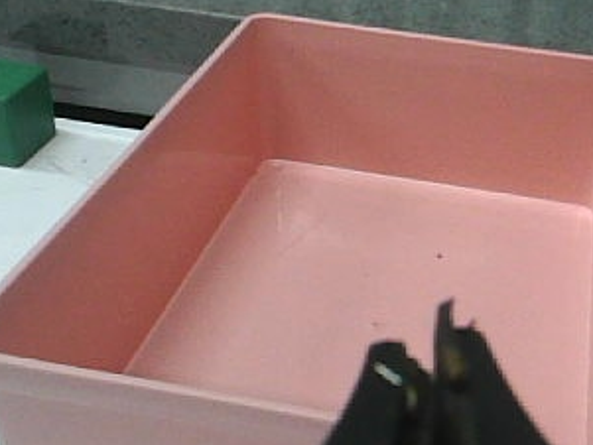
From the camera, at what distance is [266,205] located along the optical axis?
590 mm

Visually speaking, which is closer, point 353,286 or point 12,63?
point 353,286

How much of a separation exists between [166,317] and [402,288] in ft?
0.41

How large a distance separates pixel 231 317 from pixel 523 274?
6.38 inches

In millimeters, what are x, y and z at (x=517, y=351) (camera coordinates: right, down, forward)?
(110, 65, 484)

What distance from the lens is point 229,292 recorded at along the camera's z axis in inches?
20.57

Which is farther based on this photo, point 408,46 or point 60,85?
point 60,85

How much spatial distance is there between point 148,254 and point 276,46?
0.17 meters

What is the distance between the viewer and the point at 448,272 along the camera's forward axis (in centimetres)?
53.6

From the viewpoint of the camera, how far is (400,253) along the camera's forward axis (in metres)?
0.55

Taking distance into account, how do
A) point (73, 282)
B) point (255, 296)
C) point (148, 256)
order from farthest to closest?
1. point (255, 296)
2. point (148, 256)
3. point (73, 282)

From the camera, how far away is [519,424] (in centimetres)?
9.1

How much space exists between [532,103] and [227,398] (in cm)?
31.5

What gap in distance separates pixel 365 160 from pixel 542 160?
4.45 inches

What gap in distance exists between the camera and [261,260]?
21.47 inches

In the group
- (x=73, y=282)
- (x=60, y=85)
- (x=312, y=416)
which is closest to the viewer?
(x=312, y=416)

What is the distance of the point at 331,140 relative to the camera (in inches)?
24.30

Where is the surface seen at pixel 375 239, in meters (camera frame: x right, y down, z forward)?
(0.045, 0.010, 0.562)

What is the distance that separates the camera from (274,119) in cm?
61.8

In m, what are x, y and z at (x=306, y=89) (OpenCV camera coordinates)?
(0.006, -0.083, 0.601)

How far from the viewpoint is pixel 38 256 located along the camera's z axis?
39.0 centimetres

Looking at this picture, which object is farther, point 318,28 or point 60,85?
point 60,85

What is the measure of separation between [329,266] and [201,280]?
6.9cm
